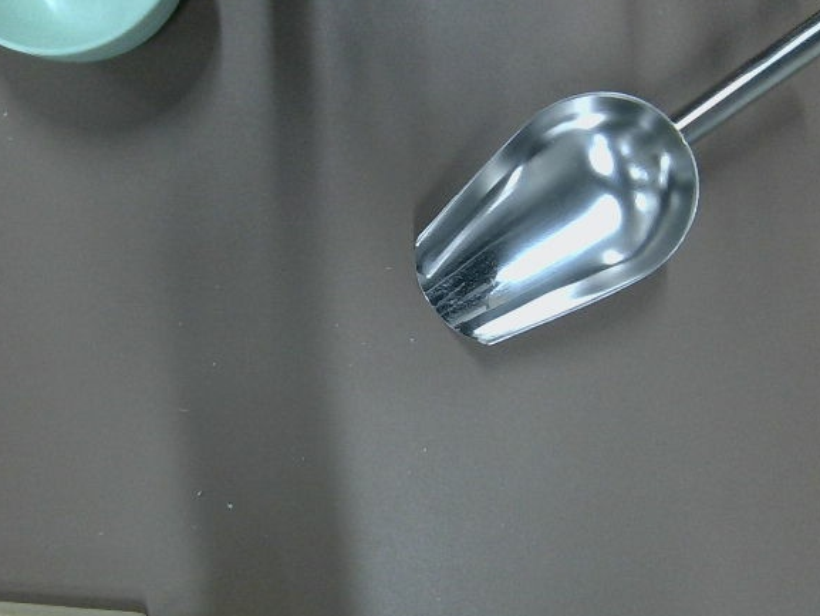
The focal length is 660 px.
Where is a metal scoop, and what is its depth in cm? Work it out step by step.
Pixel: (586, 202)
Edges: (596, 92), (674, 249)
Apparent size = √((674 − 596)² + (249 − 92)²) = 175 px
Physical size ≈ 8.6 cm
Distance from the camera = focal length × physical size / apparent size = 660 × 8.6 / 175 = 32.4 cm
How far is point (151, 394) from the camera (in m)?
0.383
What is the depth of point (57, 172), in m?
0.381
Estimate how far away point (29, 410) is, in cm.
38.8
